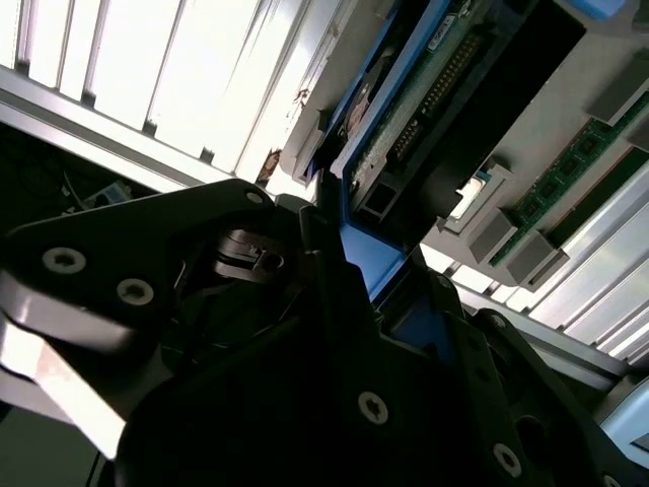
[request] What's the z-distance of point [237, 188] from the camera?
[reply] ~11.1 centimetres
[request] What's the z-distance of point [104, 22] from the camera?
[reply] ~22.9 centimetres
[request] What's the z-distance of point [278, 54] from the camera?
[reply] ~23.6 centimetres
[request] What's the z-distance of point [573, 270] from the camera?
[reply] ~31.0 centimetres
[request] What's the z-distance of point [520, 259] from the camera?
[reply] ~28.7 centimetres
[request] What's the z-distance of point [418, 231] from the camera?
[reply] ~13.0 centimetres
